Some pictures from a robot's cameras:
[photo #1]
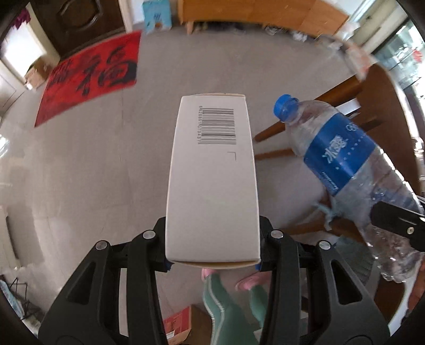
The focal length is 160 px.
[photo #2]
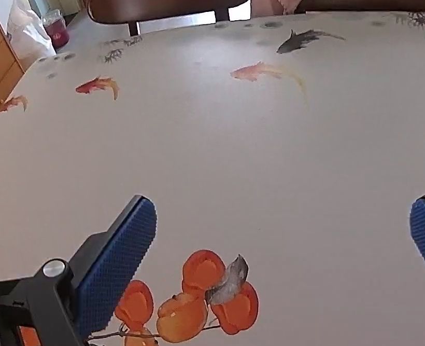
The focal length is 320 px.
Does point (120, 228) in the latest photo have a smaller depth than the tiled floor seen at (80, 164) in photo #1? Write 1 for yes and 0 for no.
1
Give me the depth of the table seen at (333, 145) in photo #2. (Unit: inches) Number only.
15.3
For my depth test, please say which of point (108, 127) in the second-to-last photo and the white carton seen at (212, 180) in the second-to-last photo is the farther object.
point (108, 127) in the second-to-last photo
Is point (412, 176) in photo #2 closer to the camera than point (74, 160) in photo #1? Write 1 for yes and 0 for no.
1
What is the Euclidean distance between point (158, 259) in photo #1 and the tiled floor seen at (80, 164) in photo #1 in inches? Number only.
39.9
